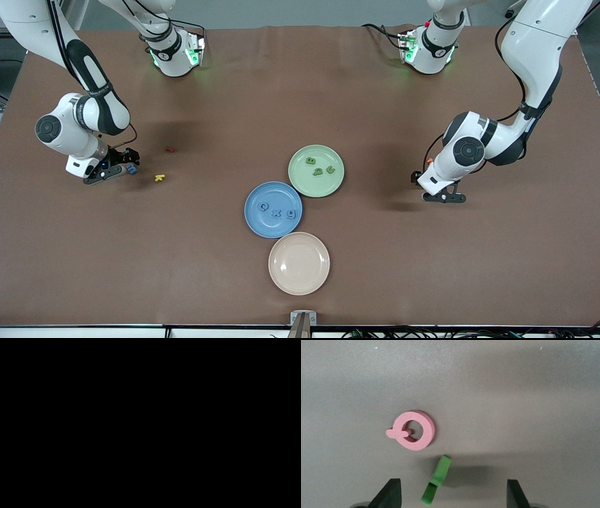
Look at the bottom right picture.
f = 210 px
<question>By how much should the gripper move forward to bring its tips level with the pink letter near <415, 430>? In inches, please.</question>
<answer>0.7 inches</answer>
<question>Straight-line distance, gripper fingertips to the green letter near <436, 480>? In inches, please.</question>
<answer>0.7 inches</answer>
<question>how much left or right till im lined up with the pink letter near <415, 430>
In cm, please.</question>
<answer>3.3 centimetres left</answer>
